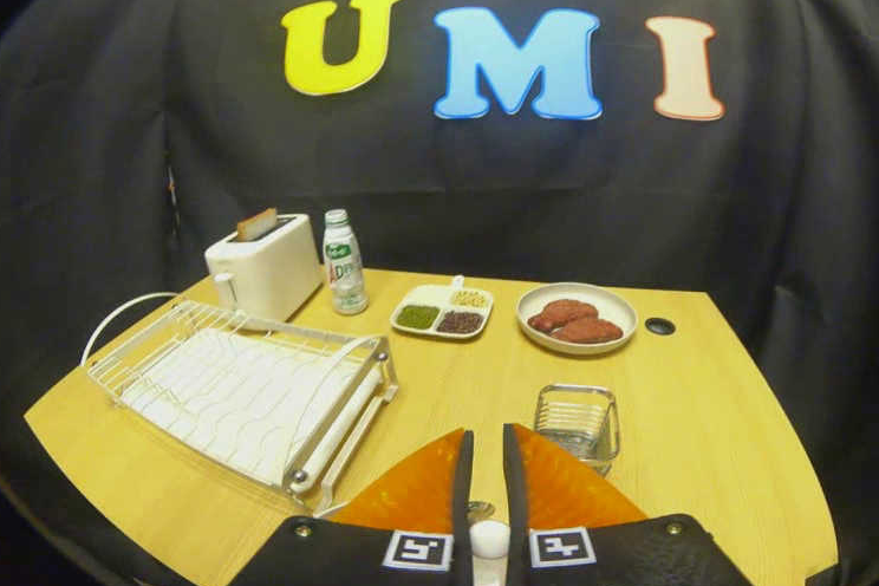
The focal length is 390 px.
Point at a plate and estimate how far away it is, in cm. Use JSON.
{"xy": [438, 295], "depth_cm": 72.3}
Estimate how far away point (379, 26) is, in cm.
66.4
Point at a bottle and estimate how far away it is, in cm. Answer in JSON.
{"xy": [344, 258], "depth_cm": 61.8}
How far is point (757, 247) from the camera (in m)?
0.818
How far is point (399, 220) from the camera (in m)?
0.860
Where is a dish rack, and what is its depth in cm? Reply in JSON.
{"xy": [265, 390], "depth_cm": 44.4}
